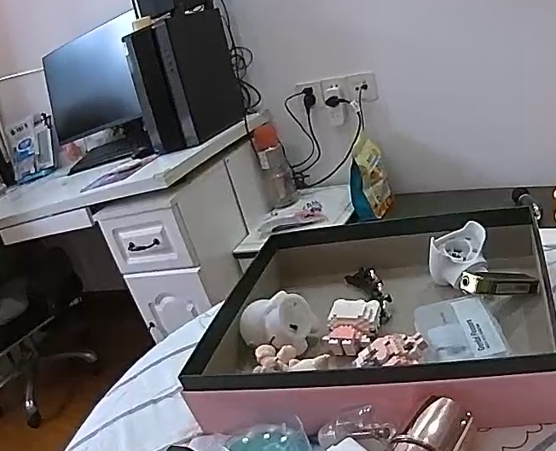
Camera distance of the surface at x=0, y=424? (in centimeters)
184.1 centimeters
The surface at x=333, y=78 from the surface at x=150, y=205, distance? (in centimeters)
64.7 centimeters
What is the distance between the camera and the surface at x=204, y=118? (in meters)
1.458 meters
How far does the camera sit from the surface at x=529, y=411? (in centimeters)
29.4 centimeters
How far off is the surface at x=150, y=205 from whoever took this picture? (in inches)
51.6 inches
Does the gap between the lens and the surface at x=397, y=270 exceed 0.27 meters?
yes
